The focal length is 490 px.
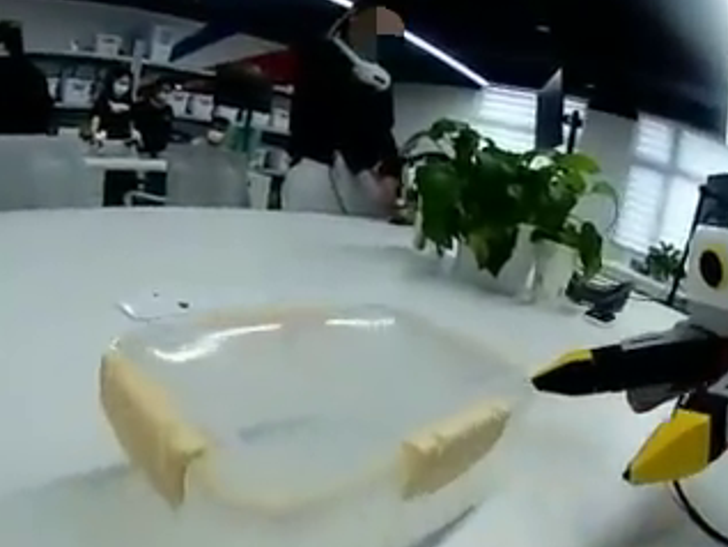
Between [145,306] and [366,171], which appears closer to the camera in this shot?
[145,306]

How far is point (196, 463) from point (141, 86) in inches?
219.07

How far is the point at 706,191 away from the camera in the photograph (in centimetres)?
284.8

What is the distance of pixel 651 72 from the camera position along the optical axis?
4427mm

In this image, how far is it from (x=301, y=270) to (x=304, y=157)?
40.66 inches

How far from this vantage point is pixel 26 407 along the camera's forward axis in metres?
0.208

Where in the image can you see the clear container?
[311,410]

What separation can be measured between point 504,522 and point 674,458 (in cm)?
9.2

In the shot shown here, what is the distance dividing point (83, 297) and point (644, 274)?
15.456ft

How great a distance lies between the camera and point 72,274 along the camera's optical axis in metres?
0.438

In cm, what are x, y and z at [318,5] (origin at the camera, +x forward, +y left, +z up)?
(486.4, 41.7, 304.0)

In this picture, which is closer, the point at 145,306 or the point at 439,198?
the point at 145,306

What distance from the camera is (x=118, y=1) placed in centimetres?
453.2

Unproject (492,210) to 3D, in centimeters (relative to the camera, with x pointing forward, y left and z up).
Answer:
(75.8, -20.5, 10.6)

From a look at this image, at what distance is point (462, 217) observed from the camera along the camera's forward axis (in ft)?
2.627

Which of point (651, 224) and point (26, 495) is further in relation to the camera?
point (651, 224)

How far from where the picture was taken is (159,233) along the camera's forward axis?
70.1cm

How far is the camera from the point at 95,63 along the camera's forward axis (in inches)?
182.87
